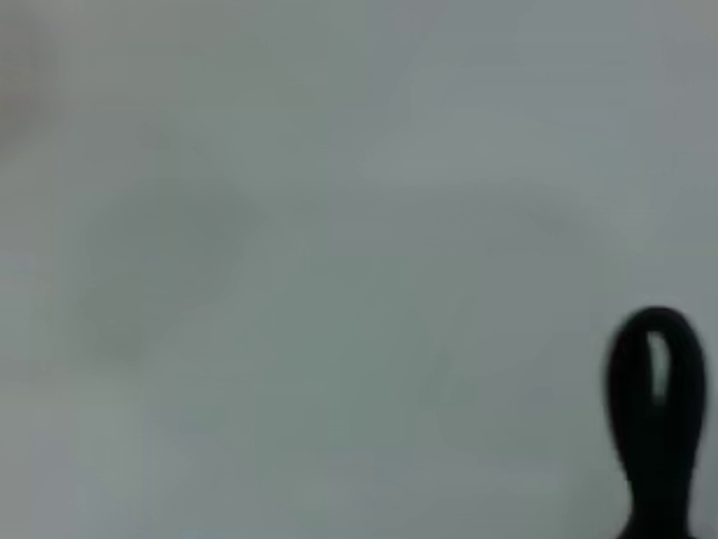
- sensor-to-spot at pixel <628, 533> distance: 233 mm
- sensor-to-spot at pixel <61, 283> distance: 268 mm
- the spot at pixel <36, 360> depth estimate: 259 mm
